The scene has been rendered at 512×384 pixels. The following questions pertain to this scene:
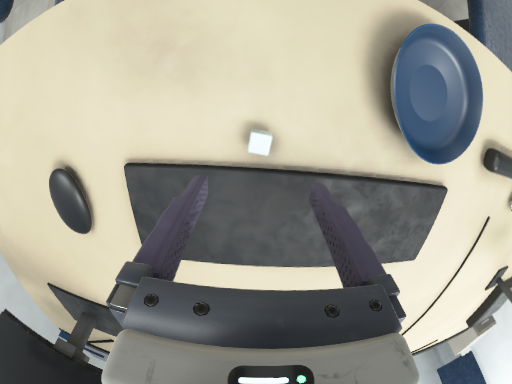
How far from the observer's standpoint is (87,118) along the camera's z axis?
274 mm

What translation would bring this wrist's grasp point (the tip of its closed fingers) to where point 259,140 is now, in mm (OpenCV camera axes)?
(2, -63, 103)

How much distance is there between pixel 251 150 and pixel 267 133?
3.1 cm

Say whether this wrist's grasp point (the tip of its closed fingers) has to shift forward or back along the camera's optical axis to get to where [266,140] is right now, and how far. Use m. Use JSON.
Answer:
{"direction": "forward", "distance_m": 0.103}

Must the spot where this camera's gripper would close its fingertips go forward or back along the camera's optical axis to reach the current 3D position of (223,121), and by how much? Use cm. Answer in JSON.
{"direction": "forward", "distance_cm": 11.8}

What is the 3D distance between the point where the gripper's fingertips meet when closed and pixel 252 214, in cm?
16.9

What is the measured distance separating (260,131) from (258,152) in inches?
1.15

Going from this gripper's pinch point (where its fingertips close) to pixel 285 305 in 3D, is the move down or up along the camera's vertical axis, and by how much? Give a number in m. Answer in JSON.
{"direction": "down", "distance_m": 0.035}

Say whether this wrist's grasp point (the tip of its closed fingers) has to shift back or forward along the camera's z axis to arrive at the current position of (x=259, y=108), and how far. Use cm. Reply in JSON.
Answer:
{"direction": "forward", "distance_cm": 11.0}

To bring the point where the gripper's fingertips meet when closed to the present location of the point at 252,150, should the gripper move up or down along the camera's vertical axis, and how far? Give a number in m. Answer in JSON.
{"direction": "up", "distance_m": 0.051}

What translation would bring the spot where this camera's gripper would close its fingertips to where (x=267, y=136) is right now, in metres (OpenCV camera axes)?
(0.012, -0.068, 0.101)

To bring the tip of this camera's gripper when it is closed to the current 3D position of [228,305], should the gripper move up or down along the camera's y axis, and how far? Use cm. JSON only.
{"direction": "down", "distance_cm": 3.4}

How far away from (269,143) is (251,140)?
0.02 metres

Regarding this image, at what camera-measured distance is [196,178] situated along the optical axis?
0.16 meters

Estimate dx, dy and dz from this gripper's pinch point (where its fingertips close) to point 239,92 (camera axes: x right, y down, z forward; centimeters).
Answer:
(-2.5, -13.1, 10.0)

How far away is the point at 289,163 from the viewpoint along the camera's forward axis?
0.31 m

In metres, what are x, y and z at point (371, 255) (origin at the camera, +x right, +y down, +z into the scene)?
(0.054, 0.030, 0.089)

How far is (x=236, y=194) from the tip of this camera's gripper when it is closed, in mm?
152

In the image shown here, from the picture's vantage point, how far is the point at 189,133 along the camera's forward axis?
0.29 m

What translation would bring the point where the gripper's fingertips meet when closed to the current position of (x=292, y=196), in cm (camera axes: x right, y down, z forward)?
(5.1, 0.9, 15.0)
